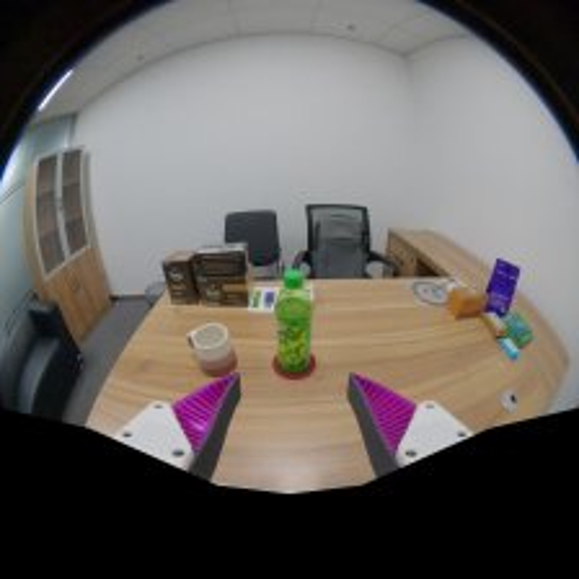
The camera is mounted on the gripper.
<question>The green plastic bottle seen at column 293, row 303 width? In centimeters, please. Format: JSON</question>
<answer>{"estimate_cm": 4.9}</answer>
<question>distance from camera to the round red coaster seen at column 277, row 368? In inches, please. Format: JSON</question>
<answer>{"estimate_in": 16.8}</answer>
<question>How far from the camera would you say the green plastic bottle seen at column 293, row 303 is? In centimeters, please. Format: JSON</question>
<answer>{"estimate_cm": 34.2}</answer>
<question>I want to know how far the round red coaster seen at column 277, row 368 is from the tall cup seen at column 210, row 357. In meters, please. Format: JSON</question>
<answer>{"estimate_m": 0.133}</answer>
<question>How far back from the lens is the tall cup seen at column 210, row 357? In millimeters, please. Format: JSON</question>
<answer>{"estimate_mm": 387}</answer>
